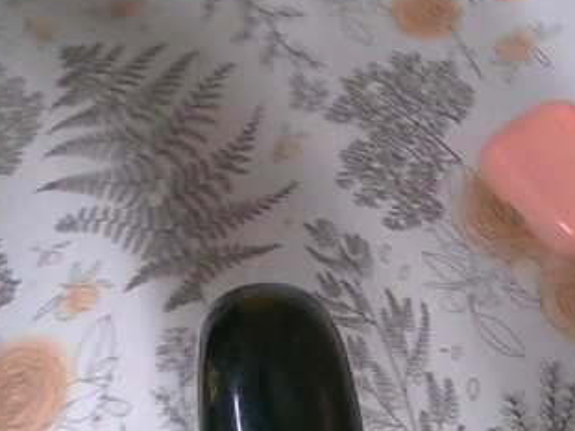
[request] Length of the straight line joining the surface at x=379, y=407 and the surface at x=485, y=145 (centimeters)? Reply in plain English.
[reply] Roughly 10.2cm in a straight line.
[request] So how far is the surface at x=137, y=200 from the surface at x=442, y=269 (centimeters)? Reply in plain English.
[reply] That's roughly 12.5cm.
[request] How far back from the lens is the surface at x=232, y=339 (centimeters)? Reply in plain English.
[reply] Close to 9.0cm.
